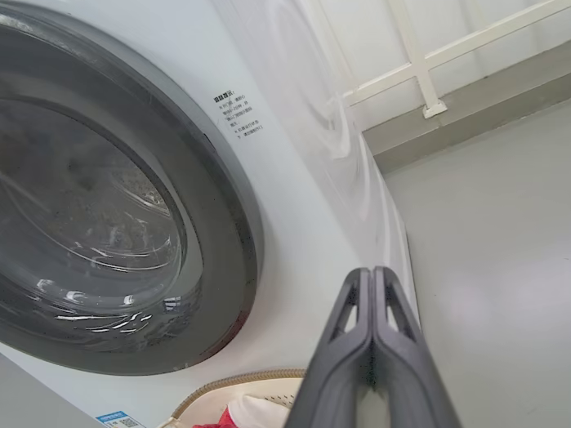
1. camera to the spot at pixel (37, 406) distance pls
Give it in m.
1.190
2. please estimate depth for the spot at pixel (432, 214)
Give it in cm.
90.8
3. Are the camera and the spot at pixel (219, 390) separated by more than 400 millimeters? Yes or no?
Yes.
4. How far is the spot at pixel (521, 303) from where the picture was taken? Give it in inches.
22.7
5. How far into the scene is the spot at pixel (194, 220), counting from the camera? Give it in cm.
44.7
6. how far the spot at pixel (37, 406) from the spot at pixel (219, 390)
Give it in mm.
838
